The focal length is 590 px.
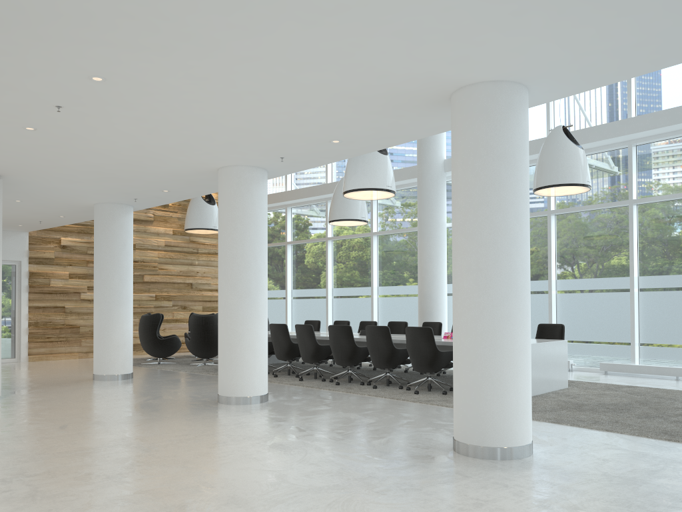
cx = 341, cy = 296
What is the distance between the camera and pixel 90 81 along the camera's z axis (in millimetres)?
4839

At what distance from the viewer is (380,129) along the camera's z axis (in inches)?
242

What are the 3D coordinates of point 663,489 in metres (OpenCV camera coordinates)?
(2.19, 1.30, 4.01)

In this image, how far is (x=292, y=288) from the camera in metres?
17.4

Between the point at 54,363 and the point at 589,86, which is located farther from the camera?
the point at 54,363

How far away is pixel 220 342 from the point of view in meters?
7.77

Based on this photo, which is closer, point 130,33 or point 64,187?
point 130,33

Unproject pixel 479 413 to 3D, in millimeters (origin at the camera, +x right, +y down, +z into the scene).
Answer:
(1140, 957, 4847)

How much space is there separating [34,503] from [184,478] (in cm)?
98

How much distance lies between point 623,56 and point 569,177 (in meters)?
4.80

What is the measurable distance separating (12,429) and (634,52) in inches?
262

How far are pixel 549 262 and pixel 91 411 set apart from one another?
8.92m

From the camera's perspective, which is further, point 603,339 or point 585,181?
point 603,339

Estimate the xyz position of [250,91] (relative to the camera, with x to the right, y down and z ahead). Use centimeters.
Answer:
(-77, -176, 506)

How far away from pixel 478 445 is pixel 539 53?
3.06 meters

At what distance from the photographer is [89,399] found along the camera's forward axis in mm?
8114

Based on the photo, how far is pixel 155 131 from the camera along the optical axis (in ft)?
20.3

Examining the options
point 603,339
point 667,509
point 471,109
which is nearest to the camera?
point 667,509

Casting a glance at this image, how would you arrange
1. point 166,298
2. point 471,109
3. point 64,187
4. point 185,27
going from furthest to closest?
point 166,298, point 64,187, point 471,109, point 185,27

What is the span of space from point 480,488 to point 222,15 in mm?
3551

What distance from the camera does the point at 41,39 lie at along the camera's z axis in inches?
160

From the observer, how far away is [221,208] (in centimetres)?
777

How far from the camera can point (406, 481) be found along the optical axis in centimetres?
422
